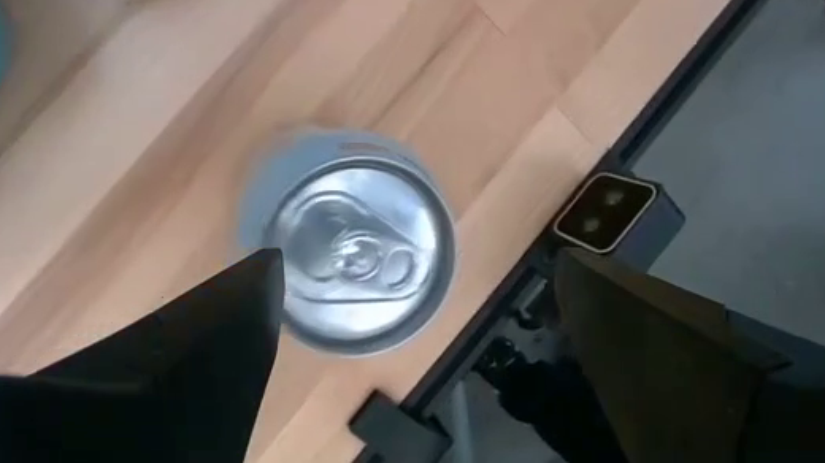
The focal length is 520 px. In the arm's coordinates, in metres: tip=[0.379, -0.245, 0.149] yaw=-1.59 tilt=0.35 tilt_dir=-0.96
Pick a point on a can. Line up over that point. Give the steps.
Can: at (343, 203)
Spot straight below the gripper: (381, 241)
Error right in the image ≈ -0.010 m
Error up in the image ≈ 0.011 m
Image right, in the arm's axes = (cos(yaw), sin(yaw)) = (cos(-1.59), sin(-1.59)) = (-0.019, -1.000)
Image up, in the arm's axes = (-sin(yaw), cos(yaw)) = (1.000, -0.019)
Move = error right × image right + error up × image up = -0.010 × (-0.019, -1.000) + 0.011 × (1.000, -0.019) = (0.011, 0.010) m
Target = tip + move = (0.379, -0.245) + (0.011, 0.010) = (0.390, -0.235) m
Length of the move = √(0.011² + 0.010²) = 0.015 m
Lined up before moving (within 0.02 m)? 0.015 < 0.02, so yes
